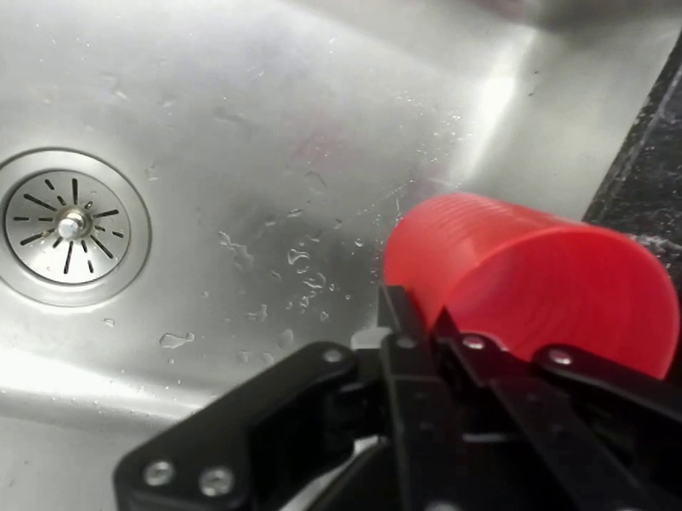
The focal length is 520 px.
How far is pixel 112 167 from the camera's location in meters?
0.358

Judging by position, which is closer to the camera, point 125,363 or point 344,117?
point 344,117

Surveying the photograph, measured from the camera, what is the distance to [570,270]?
18.8 centimetres

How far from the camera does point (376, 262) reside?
422 millimetres

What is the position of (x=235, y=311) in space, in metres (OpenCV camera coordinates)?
(-0.085, 0.045, 0.415)

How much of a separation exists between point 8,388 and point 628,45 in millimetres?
469

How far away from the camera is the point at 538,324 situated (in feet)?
0.660

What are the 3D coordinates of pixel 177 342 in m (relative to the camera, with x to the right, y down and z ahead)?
(-0.132, 0.070, 0.413)

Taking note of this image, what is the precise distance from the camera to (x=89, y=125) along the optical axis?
1.132 feet

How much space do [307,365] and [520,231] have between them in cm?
7.6

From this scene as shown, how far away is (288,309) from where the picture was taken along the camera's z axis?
1.388 ft

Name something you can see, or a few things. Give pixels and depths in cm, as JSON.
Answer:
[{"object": "cup", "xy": [540, 283], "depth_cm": 20.2}]

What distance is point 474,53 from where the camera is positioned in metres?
0.367

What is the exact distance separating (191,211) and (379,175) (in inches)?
5.61

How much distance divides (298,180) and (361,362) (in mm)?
274

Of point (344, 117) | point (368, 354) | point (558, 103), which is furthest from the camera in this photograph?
point (344, 117)

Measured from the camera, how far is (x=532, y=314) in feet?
0.669

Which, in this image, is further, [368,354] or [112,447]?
[112,447]
